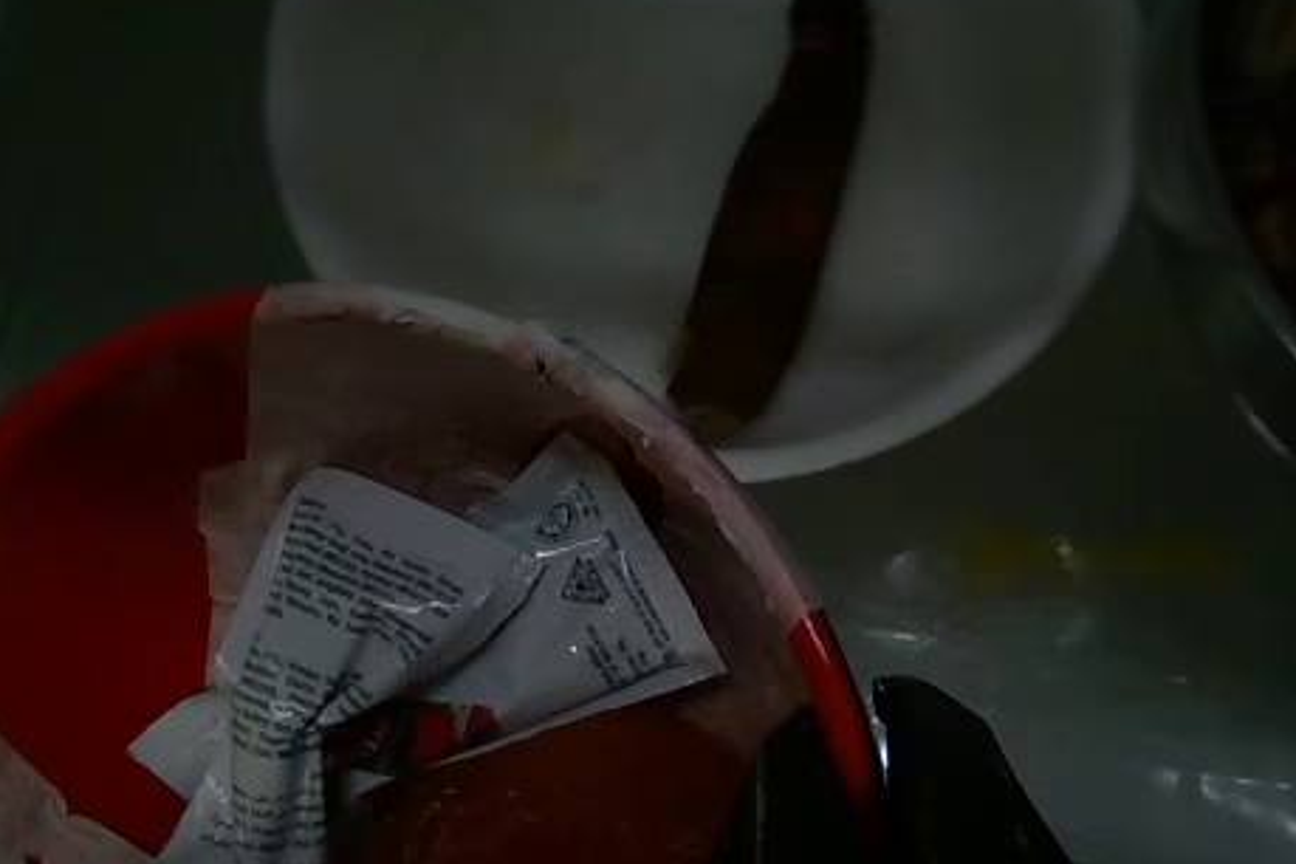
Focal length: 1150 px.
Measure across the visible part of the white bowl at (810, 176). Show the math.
Physical size ≈ 15.2 cm
Endpoints: (278, 176), (1130, 176)
Size in the image = 1130 − 278 = 852 px
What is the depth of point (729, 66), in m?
0.246
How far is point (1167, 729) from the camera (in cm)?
22.1
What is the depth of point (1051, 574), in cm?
22.9
